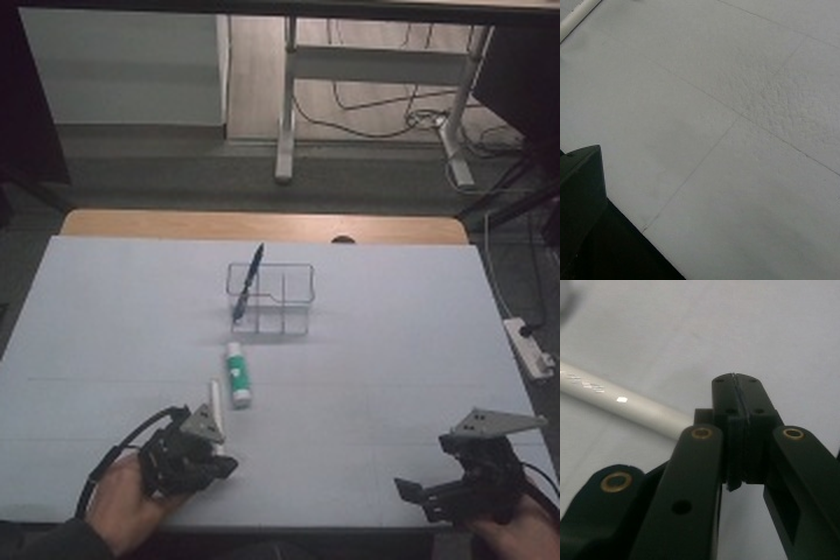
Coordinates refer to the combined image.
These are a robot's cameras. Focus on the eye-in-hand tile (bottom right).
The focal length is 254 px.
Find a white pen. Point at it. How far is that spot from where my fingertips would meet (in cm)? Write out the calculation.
Where the fingertips would meet: at (727, 409), depth ≈ 10.8 cm
White pen: at (574, 385), depth ≈ 12.2 cm
Ahead = object depth − fingertip depth = 12.2 − 10.8 = 1.4 cm
Right of the fingertips ≈ -7.4 cm
Down from the fingertips ≈ -1.2 cm
Distance = √(ahead² + right² + down²) = √(1.4² + (-7.4)² + (-1.2)²) = 7.6 cm
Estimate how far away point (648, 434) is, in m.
0.123
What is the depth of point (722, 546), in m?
0.116
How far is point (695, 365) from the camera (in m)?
0.135
